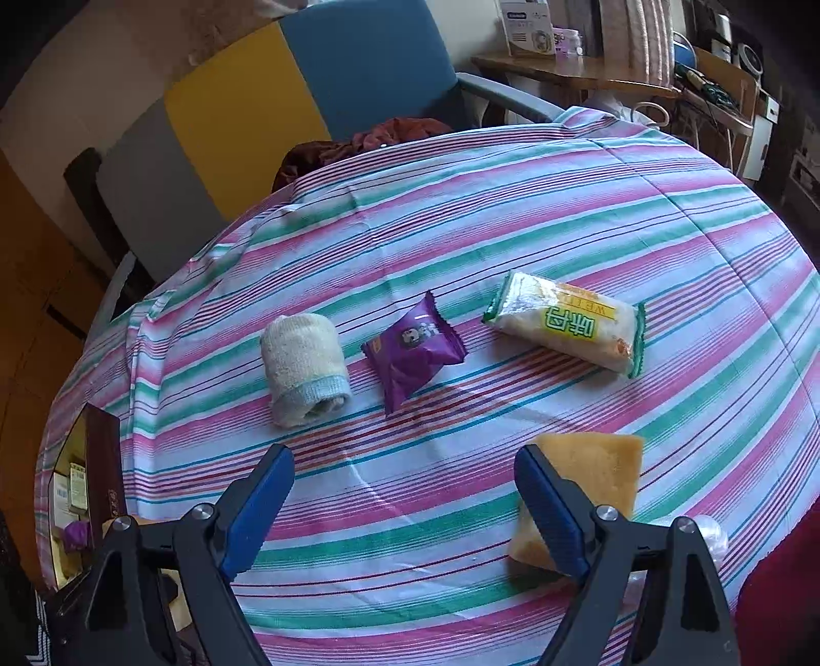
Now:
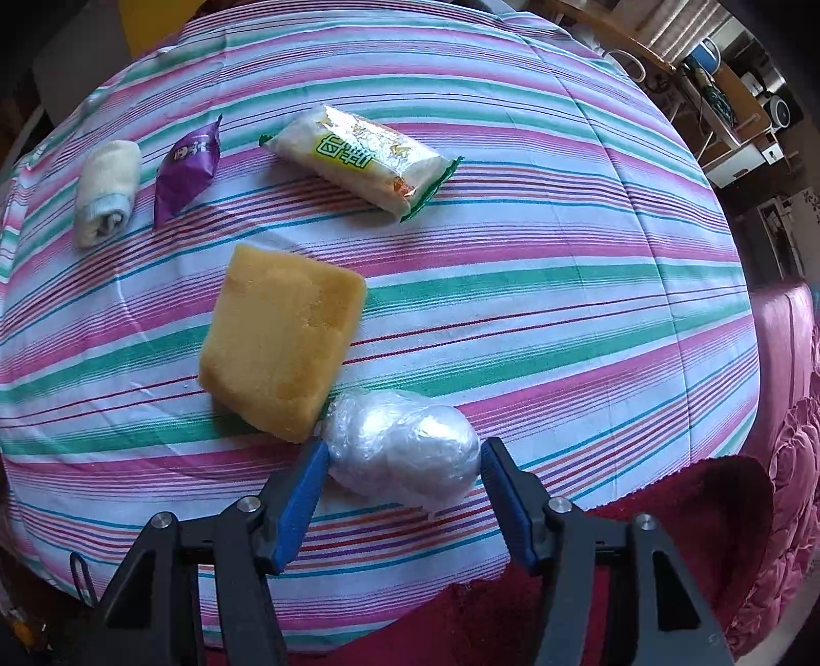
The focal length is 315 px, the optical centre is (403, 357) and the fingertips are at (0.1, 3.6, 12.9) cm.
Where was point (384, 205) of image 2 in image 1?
[609, 365]
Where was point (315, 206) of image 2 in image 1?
[553, 376]
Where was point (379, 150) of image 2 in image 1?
[594, 316]
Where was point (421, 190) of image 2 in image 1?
[632, 345]
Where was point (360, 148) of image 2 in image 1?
[580, 317]
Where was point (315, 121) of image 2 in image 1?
[527, 294]
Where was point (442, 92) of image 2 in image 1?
[589, 234]
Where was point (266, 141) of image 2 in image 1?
[490, 319]
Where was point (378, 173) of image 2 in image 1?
[603, 339]
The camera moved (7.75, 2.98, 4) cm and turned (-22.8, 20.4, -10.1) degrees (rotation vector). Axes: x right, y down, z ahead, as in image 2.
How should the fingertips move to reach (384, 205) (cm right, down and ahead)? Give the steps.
In image 1: (609, 365)
Lens distortion: too large to triangulate
Depth: about 14.9 cm
Right of the camera: about -1.0 cm
Down from the camera: about -7.9 cm
From the fingertips = (right, down, depth) - fingertips = (-1.0, -7.9, 14.9) - (0.1, 3.6, 12.9) = (-1.1, -11.5, 2.0) cm
If I closed now, would that point be between the fingertips? no
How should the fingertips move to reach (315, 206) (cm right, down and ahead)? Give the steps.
In image 1: (553, 376)
Lens distortion: too large to triangulate
Depth: about 15.5 cm
Right of the camera: about -4.8 cm
Down from the camera: about -8.4 cm
From the fingertips = (right, down, depth) - fingertips = (-4.8, -8.4, 15.5) - (0.1, 3.6, 12.9) = (-4.9, -12.0, 2.6) cm
If I closed now, would that point be between the fingertips? no
